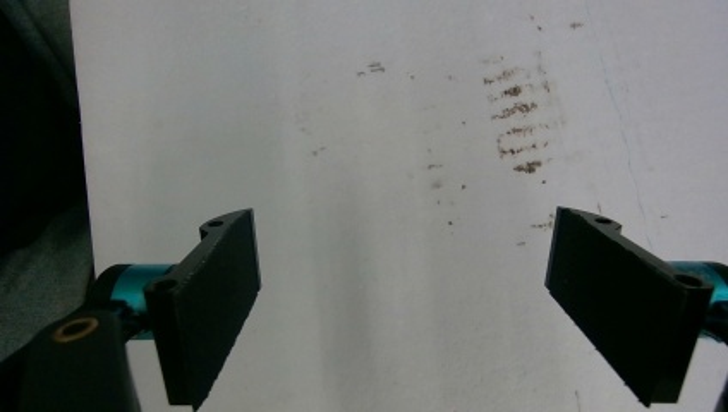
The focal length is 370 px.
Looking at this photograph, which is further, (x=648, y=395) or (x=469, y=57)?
(x=469, y=57)

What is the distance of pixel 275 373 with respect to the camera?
19.2 centimetres

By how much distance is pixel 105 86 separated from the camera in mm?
204

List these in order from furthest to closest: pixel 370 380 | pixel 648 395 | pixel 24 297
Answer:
pixel 24 297
pixel 370 380
pixel 648 395

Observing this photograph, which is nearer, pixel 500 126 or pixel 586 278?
pixel 586 278

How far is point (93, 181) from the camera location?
198 millimetres

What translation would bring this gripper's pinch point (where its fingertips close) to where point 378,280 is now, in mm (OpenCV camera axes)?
(-1, 34, 89)

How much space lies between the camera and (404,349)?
198mm

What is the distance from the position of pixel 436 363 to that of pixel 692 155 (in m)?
0.196

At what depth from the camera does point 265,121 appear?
0.208 metres

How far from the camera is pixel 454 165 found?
211mm

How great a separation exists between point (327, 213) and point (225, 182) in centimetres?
5.7

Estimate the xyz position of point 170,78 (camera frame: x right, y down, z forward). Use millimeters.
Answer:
(-107, -71, 207)

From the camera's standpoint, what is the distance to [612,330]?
3.25 inches

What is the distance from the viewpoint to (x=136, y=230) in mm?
196

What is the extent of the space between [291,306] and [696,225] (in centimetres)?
23.7

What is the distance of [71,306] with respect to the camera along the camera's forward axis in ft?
0.888

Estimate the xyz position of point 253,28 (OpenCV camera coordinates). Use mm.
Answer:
(-63, -102, 213)

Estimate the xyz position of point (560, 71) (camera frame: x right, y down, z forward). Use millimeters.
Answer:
(118, -80, 222)

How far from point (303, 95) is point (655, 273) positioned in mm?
183

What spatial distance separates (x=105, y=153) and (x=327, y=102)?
123mm

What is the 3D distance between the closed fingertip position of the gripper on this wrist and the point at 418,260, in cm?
9.7

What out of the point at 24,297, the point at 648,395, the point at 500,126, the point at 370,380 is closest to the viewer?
the point at 648,395

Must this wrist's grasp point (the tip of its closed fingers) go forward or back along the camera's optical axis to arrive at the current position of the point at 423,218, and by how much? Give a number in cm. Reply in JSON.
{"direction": "forward", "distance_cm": 9.4}

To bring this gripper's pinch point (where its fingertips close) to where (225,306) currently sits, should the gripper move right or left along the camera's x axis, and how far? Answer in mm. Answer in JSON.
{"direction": "left", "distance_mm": 40}

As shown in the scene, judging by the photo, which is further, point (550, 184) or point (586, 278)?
point (550, 184)

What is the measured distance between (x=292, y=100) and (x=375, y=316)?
128mm
